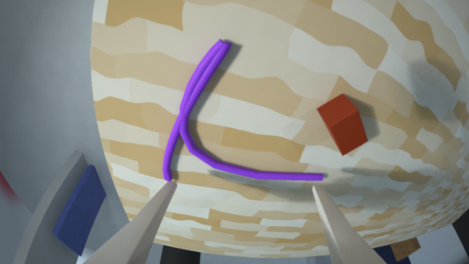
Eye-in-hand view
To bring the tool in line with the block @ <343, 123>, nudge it right.
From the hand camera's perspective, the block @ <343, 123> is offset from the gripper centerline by 0.048 metres up.
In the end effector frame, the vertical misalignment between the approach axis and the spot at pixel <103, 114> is 0.055 metres up.
